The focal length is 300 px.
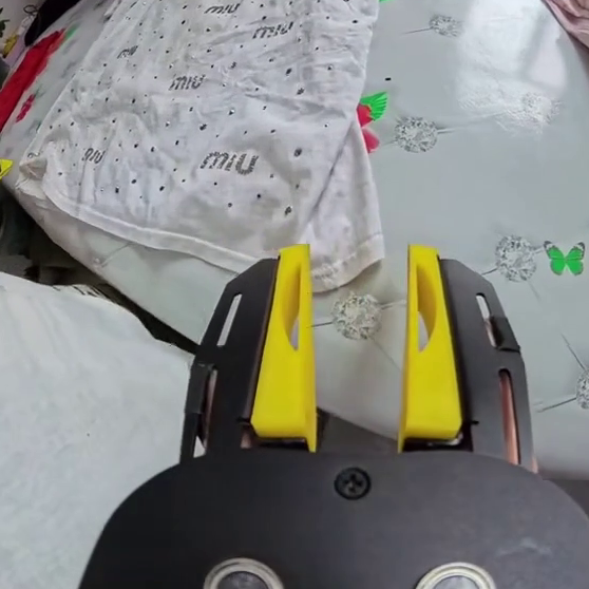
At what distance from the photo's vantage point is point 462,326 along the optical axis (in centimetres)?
7.4

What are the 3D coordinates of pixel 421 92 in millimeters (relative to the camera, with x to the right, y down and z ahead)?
(113, -186, 215)

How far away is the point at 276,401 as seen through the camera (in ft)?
0.230

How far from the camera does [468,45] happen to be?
7.78 inches

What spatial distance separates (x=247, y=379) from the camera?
7.5 cm

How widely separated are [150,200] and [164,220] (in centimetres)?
3.6

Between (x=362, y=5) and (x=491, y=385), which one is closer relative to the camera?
(x=491, y=385)

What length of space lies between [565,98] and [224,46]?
401mm

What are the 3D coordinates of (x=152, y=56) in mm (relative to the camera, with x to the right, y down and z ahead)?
(-229, -339, 329)

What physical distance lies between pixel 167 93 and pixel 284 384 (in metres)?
0.396

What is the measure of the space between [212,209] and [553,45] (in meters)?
0.420

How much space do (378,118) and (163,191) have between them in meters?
0.231

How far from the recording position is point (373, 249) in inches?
8.60

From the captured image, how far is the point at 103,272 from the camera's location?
32.7 centimetres

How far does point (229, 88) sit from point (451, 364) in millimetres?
344

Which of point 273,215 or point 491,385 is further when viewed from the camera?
point 273,215

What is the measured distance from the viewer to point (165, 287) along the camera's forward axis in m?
0.288

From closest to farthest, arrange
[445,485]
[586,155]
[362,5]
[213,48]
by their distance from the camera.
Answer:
[445,485] < [586,155] < [362,5] < [213,48]

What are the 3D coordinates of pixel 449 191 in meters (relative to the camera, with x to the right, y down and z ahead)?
(0.124, -0.082, 0.207)

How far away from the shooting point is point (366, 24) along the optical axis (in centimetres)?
23.3

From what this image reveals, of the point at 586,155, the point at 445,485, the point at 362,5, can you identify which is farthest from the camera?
the point at 362,5

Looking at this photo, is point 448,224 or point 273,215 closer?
point 448,224

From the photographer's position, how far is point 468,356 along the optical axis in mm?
68
